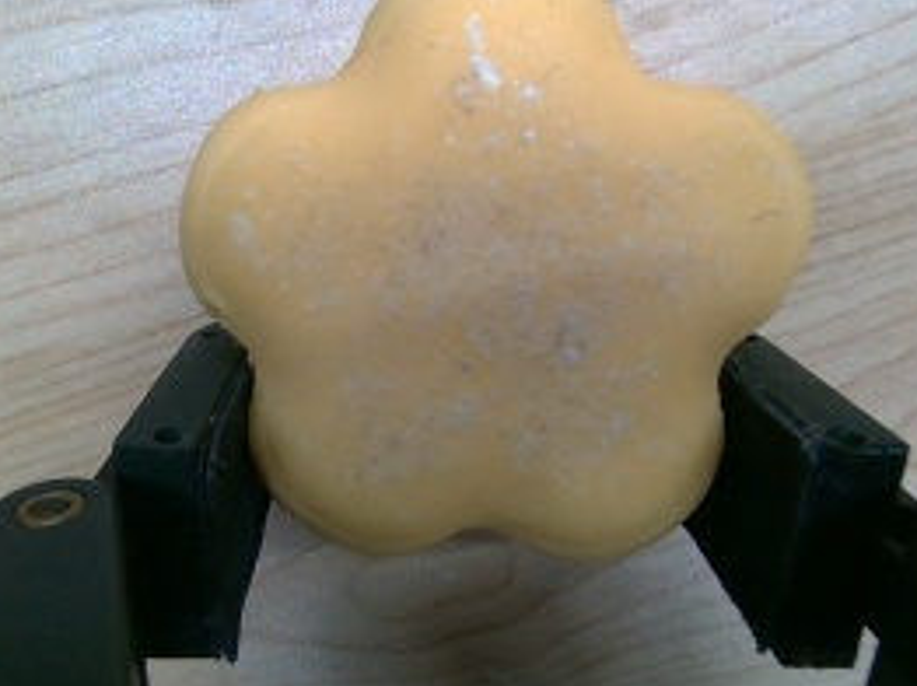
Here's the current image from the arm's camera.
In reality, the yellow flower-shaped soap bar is 6.1 centimeters wide.
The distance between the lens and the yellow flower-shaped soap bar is 7.2 centimeters.
